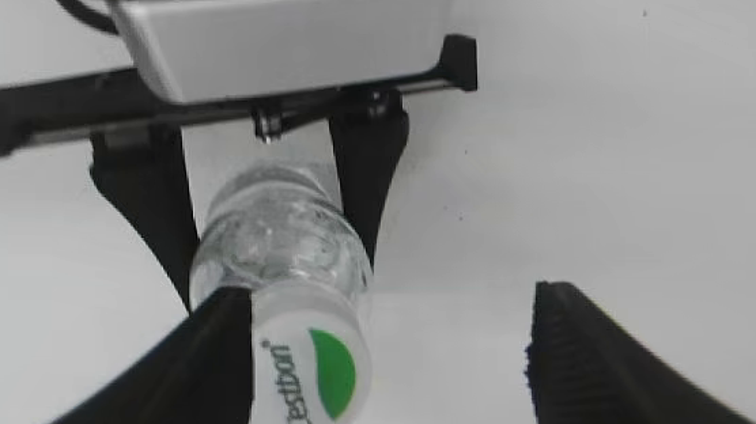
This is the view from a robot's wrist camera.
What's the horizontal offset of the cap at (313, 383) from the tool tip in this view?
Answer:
0.018 metres to the left or so.
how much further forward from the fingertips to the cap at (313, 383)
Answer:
Around 0.014 metres to go.
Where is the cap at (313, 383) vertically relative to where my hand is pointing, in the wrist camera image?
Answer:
About 0.022 metres down.
